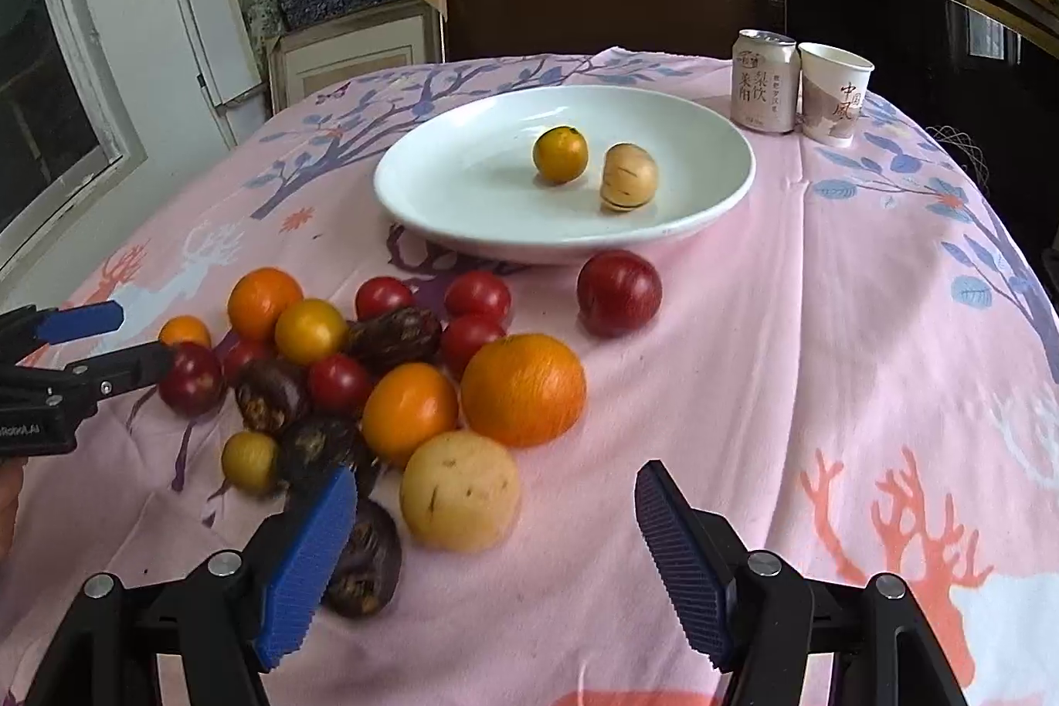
quick check: the striped pale melon-like fruit located at <628, 177> or the white plate located at <464, 191> closer to cam? Reply in plain English.
That would be the striped pale melon-like fruit.
will need to grip the pale yellow fruit located at <460, 490>, how wide is it
Reply in plain English.
Something like 4.0cm.
dist the paper cup located at <835, 92> to the white plate located at <464, 191>? Reply in plain English.
Around 32.6cm, point to point.
Tell me the distance between the small orange fruit located at <561, 154> and the drink can located at <765, 83>. Reply in plain English.
21.4cm or so.
From the camera, how far is the paper cup located at <835, 92>? Reply in plain English.
It's about 28.2cm away.
the red plum located at <619, 293>, width
Reply in plain English.
Somewhere near 3.8cm.
Which is the more faraway one, the drink can located at <765, 83> or the pale yellow fruit located at <460, 490>? Reply in plain English.
It would be the drink can.
